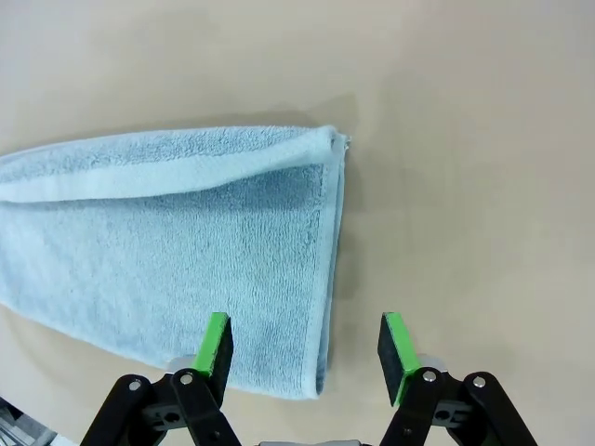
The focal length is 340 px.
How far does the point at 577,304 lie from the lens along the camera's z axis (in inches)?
5.99

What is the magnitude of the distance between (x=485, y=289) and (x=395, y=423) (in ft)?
0.390

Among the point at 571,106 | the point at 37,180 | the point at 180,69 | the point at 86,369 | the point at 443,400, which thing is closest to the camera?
the point at 443,400

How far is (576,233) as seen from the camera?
0.469 ft

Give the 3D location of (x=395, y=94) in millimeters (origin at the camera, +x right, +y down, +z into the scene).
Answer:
(46, -65, 149)

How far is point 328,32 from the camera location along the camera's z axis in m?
0.147

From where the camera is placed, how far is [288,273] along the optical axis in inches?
7.24

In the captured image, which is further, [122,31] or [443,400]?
[122,31]

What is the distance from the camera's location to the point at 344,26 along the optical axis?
14.5cm

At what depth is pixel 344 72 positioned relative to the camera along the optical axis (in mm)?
151

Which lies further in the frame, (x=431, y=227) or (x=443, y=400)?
(x=431, y=227)

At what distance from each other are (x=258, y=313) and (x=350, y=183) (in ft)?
0.301

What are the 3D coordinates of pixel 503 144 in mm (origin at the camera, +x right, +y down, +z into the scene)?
(102, -42, 143)

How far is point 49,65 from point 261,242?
219mm

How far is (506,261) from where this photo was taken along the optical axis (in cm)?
15.8

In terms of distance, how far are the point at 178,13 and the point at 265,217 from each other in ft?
0.431

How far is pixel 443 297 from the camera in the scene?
0.171 meters

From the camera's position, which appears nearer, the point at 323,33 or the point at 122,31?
the point at 323,33

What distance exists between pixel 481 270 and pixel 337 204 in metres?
0.086

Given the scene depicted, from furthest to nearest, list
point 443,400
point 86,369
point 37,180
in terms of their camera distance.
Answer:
point 86,369
point 37,180
point 443,400

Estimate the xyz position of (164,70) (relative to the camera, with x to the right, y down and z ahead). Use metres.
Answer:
(-0.078, -0.093, 0.170)

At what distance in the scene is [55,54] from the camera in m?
0.183

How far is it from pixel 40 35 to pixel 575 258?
413mm
